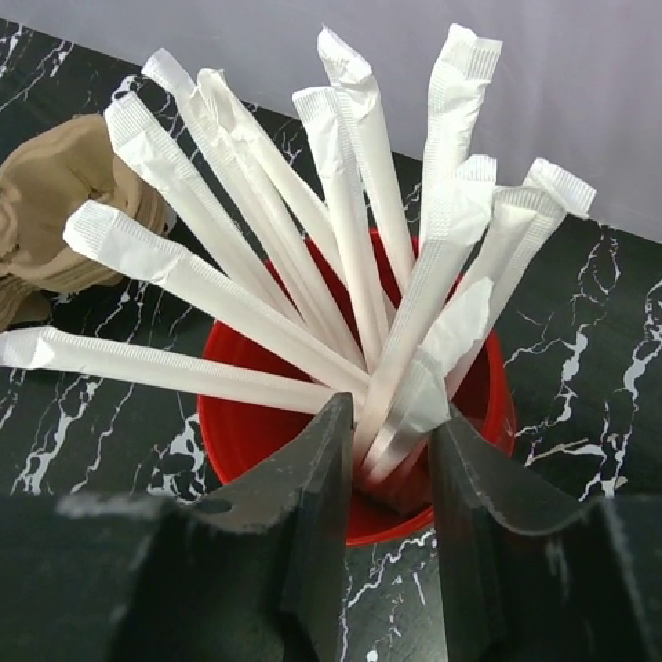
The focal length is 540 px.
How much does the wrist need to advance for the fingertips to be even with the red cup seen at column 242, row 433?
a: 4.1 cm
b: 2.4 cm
b: 2.4 cm
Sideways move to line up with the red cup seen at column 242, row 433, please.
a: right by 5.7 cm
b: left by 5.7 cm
b: left by 5.7 cm
